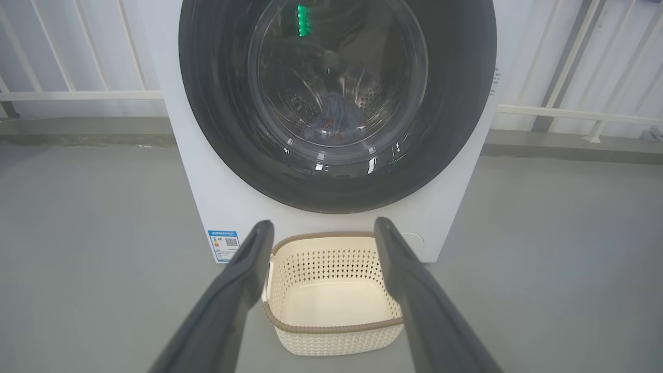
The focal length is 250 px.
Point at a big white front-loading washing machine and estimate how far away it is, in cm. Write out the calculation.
Location: (378, 152)
Edge pixels: (174, 131), (487, 131)
Size in pixels = 487 − 174 = 313 px
Physical size ≈ 56.3 cm
Distance from the camera = focal length × physical size ÷ size in pixels = 250 × 56.3 ÷ 313 = 45.0 cm
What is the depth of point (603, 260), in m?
0.681
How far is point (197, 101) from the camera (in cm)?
38.4
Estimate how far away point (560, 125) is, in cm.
128.6
